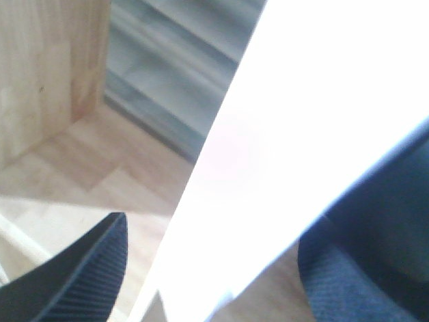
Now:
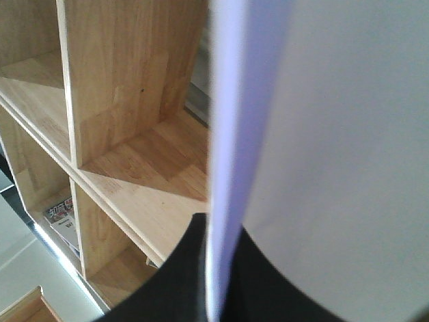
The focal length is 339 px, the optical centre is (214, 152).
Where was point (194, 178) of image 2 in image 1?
[120, 184]
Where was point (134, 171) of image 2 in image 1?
[45, 186]
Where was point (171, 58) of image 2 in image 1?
[74, 47]
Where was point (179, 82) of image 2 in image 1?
[91, 73]
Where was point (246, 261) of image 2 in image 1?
on the gripper
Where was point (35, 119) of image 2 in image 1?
out of view
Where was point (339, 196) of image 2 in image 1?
hidden
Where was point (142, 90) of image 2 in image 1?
[41, 89]
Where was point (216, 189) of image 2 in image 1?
moved
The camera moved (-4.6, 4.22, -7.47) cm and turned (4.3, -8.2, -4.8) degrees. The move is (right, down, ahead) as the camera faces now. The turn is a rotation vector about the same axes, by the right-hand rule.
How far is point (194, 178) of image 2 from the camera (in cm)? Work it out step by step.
Match in image 1: (120, 184)
Lens distortion: small
With the camera's turn undone = (120, 184) rotated by (-4.3, 8.2, 4.8) degrees = (167, 203)
Shift in x = 167 - 194 = -27 px
Pixels from centre = 167 - 214 = -47 px
Depth = (focal length * move right - pixels from centre * move ahead) / shift = (339 * (-4.6) - (-47) * (-7.47)) / (-27) = (-1559.4 - 351.09) / (-27) = -1910.49 / (-27) = 70.8 cm
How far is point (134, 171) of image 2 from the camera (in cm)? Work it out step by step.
Match in image 1: (45, 186)
Lens distortion: small
With the camera's turn undone = (45, 186) rotated by (-4.3, 8.2, 4.8) degrees = (98, 198)
Shift in x = 98 - 134 = -36 px
Pixels from centre = 98 - 214 = -116 px
Depth = (focal length * move right - pixels from centre * move ahead) / shift = (339 * (-4.6) - (-116) * (-7.47)) / (-36) = (-1559.4 - 866.52) / (-36) = -2425.92 / (-36) = 67.4 cm
